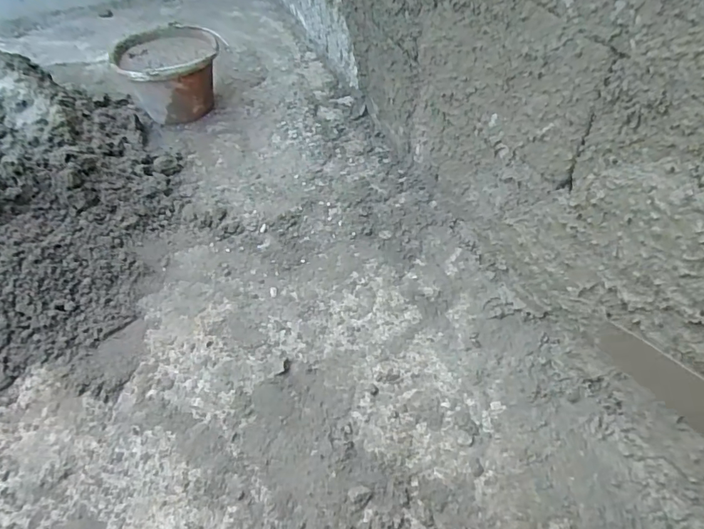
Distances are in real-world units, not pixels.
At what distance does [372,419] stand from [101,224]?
615 millimetres

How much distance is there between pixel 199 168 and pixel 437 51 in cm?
57.2

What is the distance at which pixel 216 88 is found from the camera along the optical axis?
1287 millimetres

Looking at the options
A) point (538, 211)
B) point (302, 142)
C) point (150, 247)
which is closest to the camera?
point (538, 211)

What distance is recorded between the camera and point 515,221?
0.77m

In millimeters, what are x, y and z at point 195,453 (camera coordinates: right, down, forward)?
(-223, 268, 692)

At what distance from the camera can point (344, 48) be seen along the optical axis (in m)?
1.21

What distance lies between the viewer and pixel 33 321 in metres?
0.81

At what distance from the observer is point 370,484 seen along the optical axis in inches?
25.78

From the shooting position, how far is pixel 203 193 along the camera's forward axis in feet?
3.42

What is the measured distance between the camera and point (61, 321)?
0.81 meters

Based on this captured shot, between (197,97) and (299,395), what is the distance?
77.4 cm

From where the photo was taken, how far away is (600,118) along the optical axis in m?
0.56

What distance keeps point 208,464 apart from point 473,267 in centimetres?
54.3

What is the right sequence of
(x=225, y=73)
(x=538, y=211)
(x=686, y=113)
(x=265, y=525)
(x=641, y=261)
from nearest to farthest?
(x=686, y=113)
(x=641, y=261)
(x=265, y=525)
(x=538, y=211)
(x=225, y=73)

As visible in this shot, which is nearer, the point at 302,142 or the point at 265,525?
the point at 265,525

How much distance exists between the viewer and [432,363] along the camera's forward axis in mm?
772

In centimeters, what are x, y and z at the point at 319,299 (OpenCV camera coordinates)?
(-5.7, 6.2, 85.6)

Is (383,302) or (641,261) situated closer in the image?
(641,261)

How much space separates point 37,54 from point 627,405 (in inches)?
65.06

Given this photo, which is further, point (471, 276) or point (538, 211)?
point (471, 276)

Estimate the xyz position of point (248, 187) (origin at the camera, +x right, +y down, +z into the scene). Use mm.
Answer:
(-222, -165, 1048)

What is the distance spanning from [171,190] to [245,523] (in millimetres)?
669
